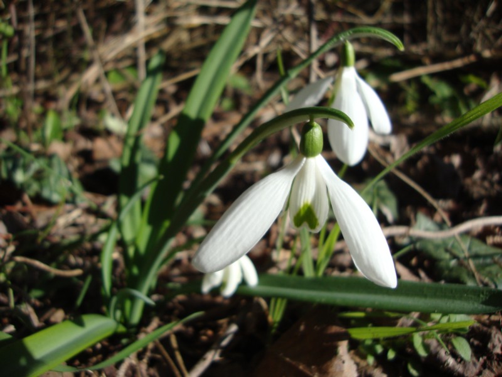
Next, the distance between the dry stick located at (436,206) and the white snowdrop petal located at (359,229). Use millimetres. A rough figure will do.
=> About 47 mm apart.
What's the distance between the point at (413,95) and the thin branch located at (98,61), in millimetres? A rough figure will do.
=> That's roughly 91 mm.
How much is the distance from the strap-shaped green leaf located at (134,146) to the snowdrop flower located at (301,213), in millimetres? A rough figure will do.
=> 47 mm or so.
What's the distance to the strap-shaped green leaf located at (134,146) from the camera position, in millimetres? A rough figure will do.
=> That's 137 mm.
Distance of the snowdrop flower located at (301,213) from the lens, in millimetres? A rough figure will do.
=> 107 mm, roughly.
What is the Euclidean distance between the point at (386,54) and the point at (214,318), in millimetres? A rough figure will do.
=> Roughly 104 mm.
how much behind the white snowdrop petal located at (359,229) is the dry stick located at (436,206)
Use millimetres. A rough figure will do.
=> Around 41 mm deeper.
